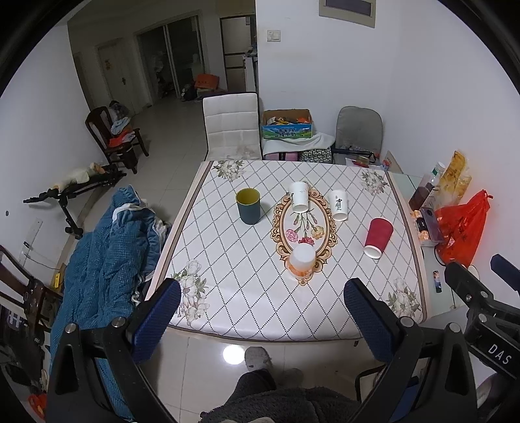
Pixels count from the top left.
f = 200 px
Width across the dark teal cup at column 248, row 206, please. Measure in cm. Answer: 6.8cm
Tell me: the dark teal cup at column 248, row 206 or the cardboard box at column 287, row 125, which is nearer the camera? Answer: the dark teal cup
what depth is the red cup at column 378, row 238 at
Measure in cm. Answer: 52.0cm
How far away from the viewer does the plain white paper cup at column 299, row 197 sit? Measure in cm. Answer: 64.4cm
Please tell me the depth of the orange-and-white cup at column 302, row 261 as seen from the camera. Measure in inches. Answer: 18.6in
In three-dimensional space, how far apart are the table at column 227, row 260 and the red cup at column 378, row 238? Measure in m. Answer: 0.458m
